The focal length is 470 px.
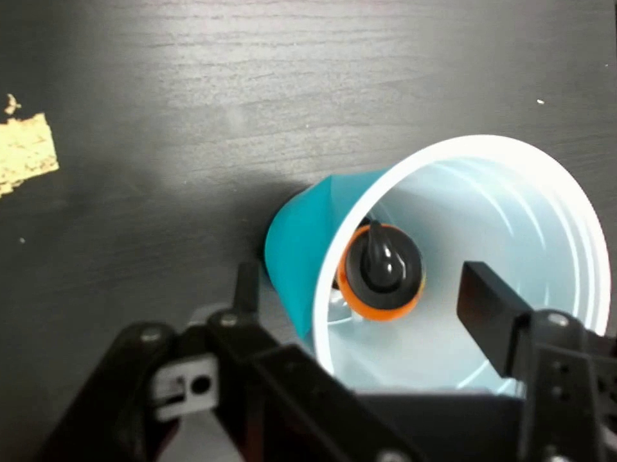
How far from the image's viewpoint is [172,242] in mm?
218

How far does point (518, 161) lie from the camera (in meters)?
0.139

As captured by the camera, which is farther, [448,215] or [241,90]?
[241,90]

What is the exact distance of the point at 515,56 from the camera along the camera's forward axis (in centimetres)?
27.2

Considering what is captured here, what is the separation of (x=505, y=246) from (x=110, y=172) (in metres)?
0.164

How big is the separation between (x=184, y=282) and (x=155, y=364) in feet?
0.410

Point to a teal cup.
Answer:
(301, 246)

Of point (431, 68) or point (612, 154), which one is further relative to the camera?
point (612, 154)

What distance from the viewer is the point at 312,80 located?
0.761 ft

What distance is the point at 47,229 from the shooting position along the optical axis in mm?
198

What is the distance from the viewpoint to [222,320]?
0.118m

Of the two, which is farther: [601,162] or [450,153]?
[601,162]

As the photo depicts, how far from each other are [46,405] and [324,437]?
0.610 feet

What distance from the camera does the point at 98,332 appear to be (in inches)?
8.29

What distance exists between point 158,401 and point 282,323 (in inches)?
5.56

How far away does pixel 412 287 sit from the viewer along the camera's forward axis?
18.6 cm

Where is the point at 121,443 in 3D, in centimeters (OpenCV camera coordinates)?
(-3.2, 3.7, 7.9)

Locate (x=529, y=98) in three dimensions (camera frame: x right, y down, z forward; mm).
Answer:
(124, -75, 278)
